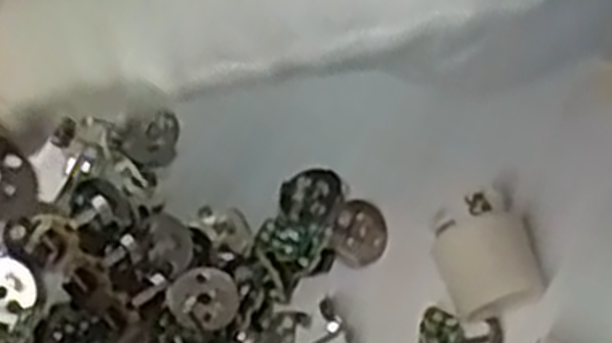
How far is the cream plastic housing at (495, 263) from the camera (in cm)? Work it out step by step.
Opposite edges: (468, 194), (510, 310)
Physical span ≈ 2.8 cm
Span in the image = √((510 − 468)² + (310 − 194)²) = 123 px
Focal length ≈ 1200 px
Distance = focal length × physical span ÷ span in the image = 1200 × 2.8 ÷ 123 = 27.3 cm
